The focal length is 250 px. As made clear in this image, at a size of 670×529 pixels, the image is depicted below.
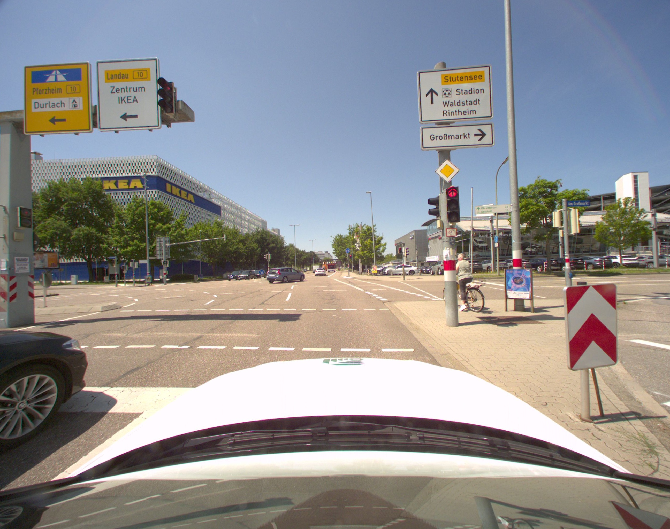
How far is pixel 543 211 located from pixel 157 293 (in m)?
28.9

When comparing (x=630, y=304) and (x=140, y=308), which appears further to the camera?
(x=140, y=308)

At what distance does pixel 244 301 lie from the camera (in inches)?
427

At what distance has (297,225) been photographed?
51.5 meters

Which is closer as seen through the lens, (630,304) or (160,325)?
(160,325)

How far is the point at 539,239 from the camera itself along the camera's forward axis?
21913mm

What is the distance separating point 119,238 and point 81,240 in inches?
234

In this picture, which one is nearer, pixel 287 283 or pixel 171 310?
pixel 171 310

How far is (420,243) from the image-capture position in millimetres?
74925

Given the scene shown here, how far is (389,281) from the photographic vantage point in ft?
70.1

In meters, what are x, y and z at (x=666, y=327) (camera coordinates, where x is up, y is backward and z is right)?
(-1.35, -5.26, 6.84)

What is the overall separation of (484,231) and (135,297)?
45.8 m

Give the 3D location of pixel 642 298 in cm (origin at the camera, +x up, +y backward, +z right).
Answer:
(-123, -882, 1066)

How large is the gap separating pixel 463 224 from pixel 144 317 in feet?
156

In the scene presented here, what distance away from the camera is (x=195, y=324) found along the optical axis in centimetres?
653

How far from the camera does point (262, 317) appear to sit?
7284mm

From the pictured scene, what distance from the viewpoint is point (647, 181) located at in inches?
2915

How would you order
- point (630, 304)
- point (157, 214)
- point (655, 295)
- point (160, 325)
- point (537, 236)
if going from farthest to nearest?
point (157, 214)
point (537, 236)
point (655, 295)
point (630, 304)
point (160, 325)

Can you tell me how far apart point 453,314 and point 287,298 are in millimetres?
7206

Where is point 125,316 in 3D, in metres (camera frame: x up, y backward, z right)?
(-1.70, -8.01, -6.86)

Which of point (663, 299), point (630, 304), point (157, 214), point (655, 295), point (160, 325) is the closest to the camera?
point (160, 325)

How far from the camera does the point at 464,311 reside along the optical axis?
7.60m

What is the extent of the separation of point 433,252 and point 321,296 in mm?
53560
